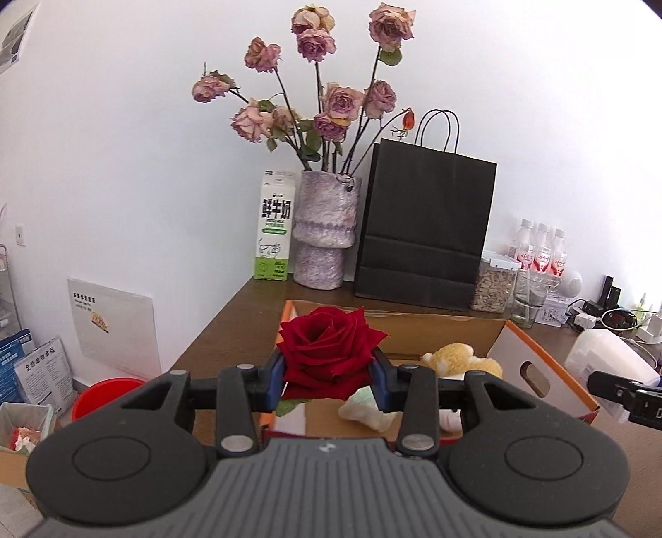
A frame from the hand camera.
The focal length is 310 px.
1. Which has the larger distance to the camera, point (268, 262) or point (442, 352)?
Point (268, 262)
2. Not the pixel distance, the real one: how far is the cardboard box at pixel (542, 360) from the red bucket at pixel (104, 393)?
1174 millimetres
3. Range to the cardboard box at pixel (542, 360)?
316 millimetres
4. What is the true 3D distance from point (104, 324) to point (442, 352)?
1053 millimetres
